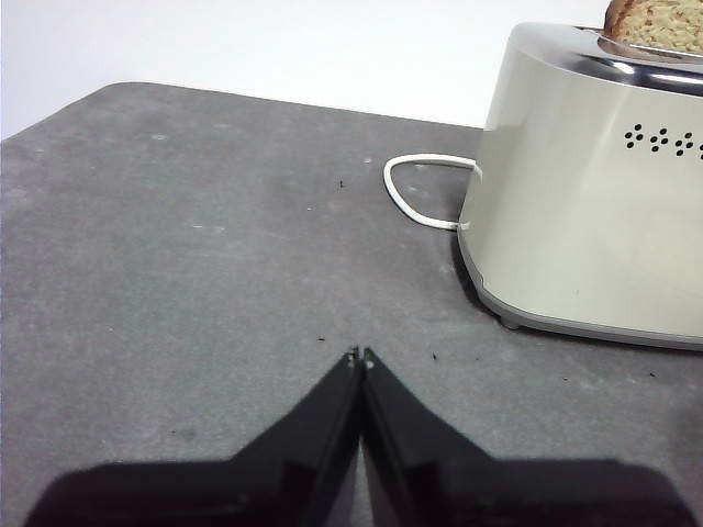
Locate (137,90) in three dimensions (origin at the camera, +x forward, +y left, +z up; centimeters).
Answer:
(69.4, 30.7, 24.0)

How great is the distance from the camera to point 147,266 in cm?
35.5

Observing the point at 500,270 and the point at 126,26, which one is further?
the point at 126,26

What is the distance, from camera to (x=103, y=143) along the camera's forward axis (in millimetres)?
527

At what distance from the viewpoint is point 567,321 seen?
0.322 m

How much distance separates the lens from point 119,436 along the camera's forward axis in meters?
0.239

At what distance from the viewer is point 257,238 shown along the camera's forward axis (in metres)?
0.403

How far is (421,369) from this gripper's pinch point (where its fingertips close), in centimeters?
17.6

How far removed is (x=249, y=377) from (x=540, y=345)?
0.190m

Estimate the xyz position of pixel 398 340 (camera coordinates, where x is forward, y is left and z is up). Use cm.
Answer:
(32.0, -2.5, -4.9)

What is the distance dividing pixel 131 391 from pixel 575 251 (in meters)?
0.258

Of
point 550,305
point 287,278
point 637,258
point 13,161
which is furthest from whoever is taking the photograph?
point 13,161

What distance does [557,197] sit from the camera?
0.925 feet

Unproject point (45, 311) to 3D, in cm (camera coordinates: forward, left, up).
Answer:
(30.5, 19.1, -2.9)

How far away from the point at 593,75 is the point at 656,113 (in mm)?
36

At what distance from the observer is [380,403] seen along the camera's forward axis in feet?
0.321

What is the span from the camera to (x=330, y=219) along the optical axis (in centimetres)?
44.8

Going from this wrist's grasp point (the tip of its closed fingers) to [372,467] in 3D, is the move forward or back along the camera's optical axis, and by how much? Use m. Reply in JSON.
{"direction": "back", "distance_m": 0.030}

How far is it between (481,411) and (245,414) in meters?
0.129

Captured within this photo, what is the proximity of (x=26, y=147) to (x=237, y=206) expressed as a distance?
234 millimetres

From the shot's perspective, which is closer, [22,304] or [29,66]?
[22,304]

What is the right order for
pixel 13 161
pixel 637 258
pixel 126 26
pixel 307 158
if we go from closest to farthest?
pixel 637 258 < pixel 13 161 < pixel 307 158 < pixel 126 26

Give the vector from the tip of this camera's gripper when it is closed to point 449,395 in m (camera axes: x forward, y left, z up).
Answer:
(0.153, -0.051, -0.049)

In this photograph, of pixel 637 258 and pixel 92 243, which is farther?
pixel 92 243

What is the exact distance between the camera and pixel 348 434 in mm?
106

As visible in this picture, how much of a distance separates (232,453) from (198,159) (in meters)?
0.361

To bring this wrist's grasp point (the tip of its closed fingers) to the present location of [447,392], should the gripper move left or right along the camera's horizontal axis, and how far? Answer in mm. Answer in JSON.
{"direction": "right", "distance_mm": 51}
